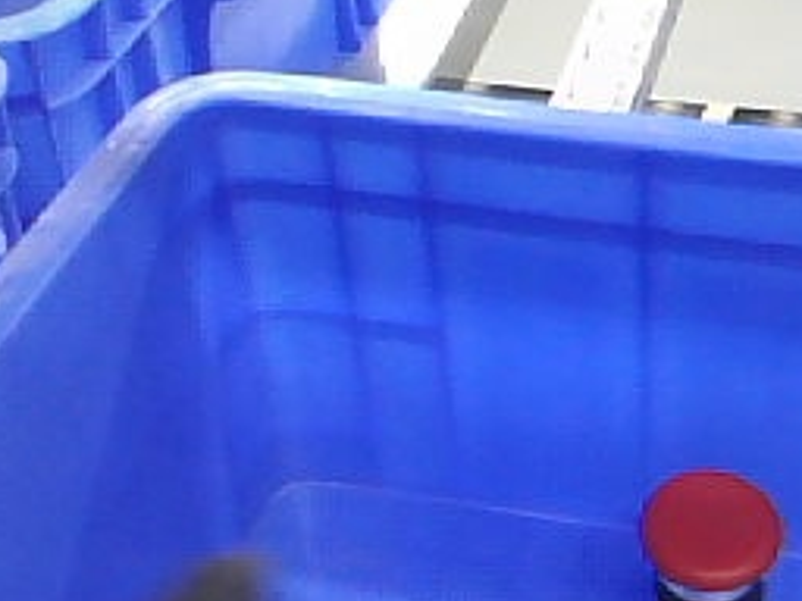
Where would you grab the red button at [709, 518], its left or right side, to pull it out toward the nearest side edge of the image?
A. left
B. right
B

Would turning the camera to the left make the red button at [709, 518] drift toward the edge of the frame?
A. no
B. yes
B

